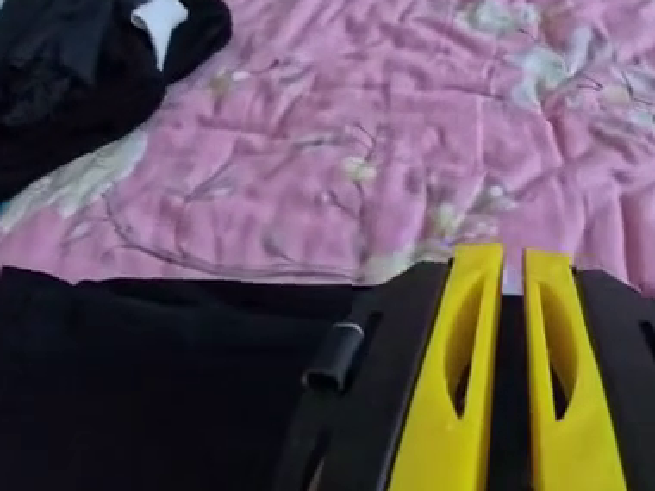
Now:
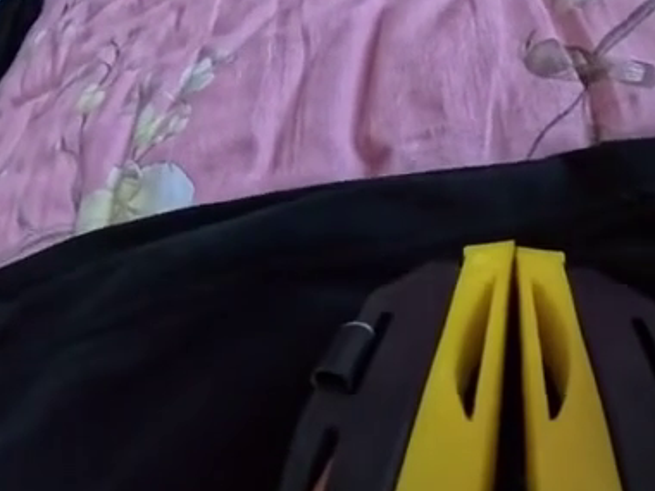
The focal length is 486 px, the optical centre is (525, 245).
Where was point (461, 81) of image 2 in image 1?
out of view
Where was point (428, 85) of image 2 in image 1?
out of view
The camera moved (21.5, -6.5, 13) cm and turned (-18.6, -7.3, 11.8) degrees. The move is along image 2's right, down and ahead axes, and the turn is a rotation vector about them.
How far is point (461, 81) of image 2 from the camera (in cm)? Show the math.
Same point in image 1: out of view, so can't triangulate
Depth by eye ≈ 23.9 cm
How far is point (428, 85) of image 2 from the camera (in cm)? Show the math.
Same point in image 1: out of view, so can't triangulate
Depth by eye ≈ 24.0 cm
